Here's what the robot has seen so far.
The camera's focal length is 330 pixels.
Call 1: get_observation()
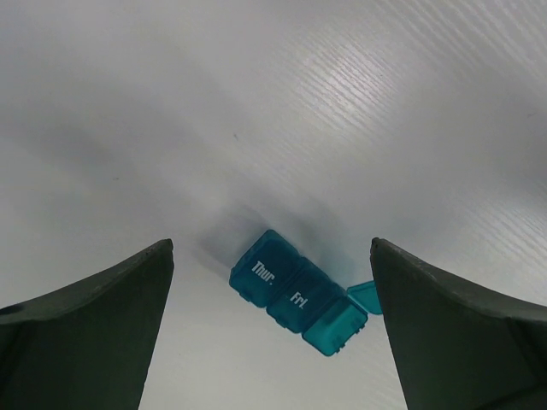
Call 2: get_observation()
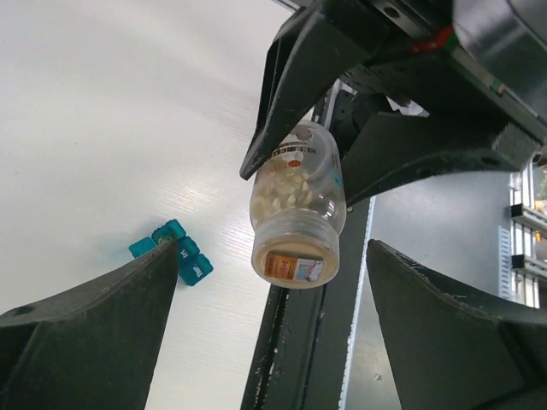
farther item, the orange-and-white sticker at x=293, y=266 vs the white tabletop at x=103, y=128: The white tabletop.
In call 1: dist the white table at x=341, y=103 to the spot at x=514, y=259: 0.168m.
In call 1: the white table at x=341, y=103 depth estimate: 0.194m.
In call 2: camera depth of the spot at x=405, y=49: 0.121m.
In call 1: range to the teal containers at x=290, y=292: 0.199m.
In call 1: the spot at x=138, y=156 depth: 0.192m.
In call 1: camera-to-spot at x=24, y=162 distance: 0.188m.
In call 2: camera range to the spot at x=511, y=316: 0.063m.
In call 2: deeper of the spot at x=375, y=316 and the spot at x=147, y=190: The spot at x=375, y=316.
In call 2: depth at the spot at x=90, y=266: 0.409m.
